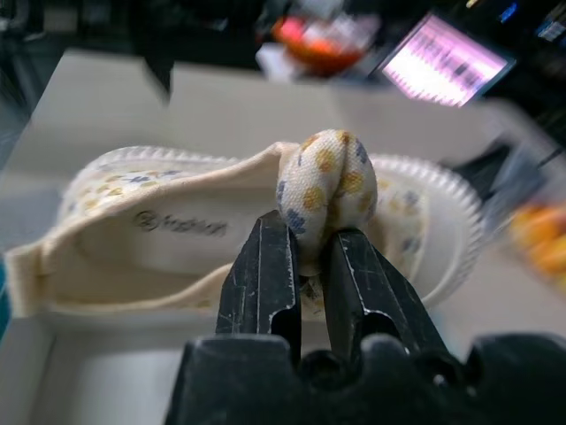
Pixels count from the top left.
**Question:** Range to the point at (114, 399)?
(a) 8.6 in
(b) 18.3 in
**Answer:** a

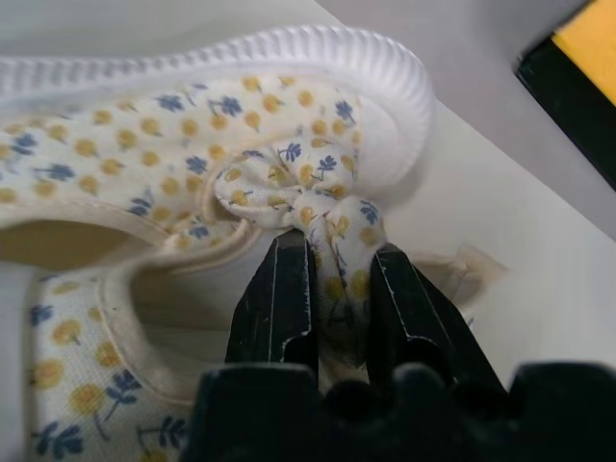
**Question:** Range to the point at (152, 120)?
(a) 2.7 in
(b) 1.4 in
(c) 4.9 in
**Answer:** c

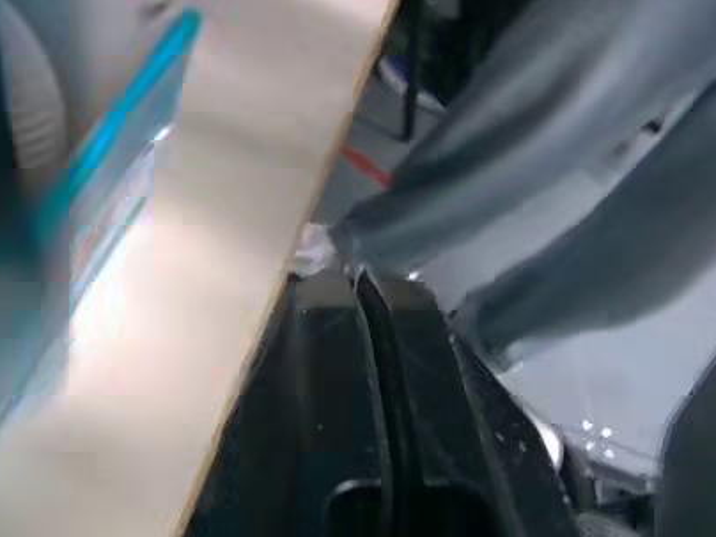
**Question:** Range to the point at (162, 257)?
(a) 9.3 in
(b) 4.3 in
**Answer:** a

